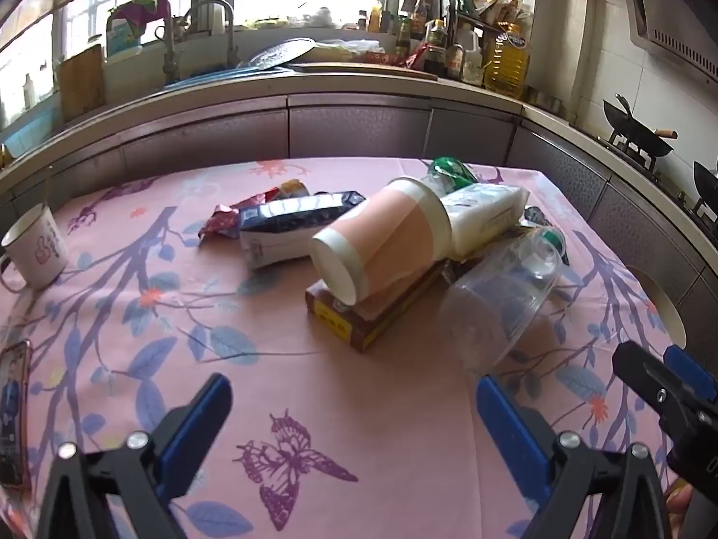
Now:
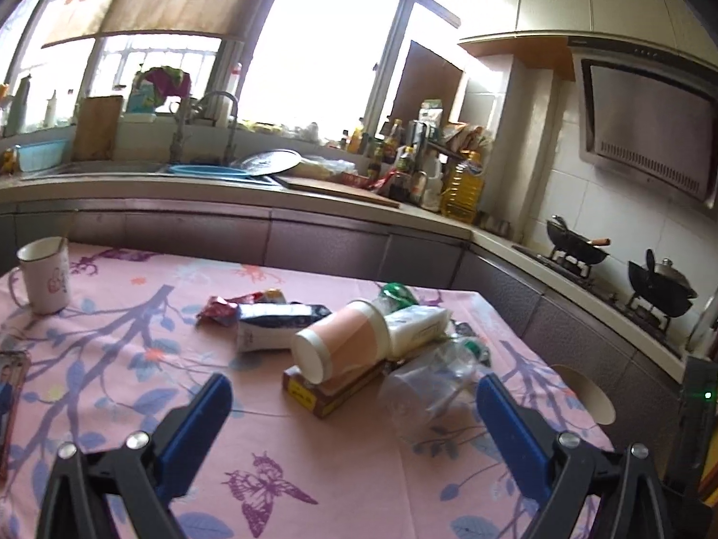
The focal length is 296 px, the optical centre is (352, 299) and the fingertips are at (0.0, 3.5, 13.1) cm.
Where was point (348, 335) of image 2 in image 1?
[388, 232]
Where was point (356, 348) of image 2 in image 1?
[402, 248]
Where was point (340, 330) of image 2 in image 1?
[376, 226]
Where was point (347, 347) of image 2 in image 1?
[388, 249]
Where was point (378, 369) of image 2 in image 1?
[436, 271]
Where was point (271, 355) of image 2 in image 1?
[291, 266]
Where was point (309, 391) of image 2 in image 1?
[341, 316]
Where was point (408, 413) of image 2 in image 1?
[478, 336]
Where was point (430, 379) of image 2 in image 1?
[504, 282]
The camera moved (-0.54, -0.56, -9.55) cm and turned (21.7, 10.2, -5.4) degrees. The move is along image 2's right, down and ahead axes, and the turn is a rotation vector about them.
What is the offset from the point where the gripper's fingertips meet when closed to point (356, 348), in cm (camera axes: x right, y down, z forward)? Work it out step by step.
Match in image 1: (402, 248)
Lens distortion: small
Without the rotation = (402, 248) rotated by (-21.7, -10.2, 5.4) degrees = (348, 364)
Parallax in y = 364 - 348 = 16 px
Pixels from centre = 364 - 299 = 65 px
Depth = (focal length * move down - pixels from centre * move ahead) / parallax = (296 * (-0.56) - 65 * (-9.55)) / 16 = (-165.76 - (-620.75)) / 16 = 454.99 / 16 = 28.4 cm
Right of the camera = (x - centre x) * depth / focal length = (356 - 352) * 28.4 / 296 = 0.4 cm
Down from the camera = (y - centre y) * depth / focal length = (348 - 299) * 28.4 / 296 = 4.7 cm
From the fingertips = (right, down, depth) - fingertips = (0.4, 4.7, 28.4) - (0.0, 3.5, 13.1) = (0.4, 1.2, 15.3) cm
Between the fingers? no
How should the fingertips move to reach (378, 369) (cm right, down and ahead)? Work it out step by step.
Match in image 1: (436, 271)
Lens distortion: small
Without the rotation = (436, 271) rotated by (-21.7, -10.2, 5.4) degrees = (380, 390)
Parallax in y = 390 - 369 = 21 px
Pixels from centre = 390 - 299 = 91 px
Depth = (focal length * move down - pixels from centre * move ahead) / parallax = (296 * (-0.56) - 91 * (-9.55)) / 21 = (-165.76 - (-869.05)) / 21 = 703.29 / 21 = 33.5 cm
Right of the camera: about 2.9 cm
Down from the camera: about 8.1 cm
From the fingertips = (right, down, depth) - fingertips = (2.9, 8.1, 33.5) - (0.0, 3.5, 13.1) = (2.9, 4.6, 20.4) cm
Between the fingers? no
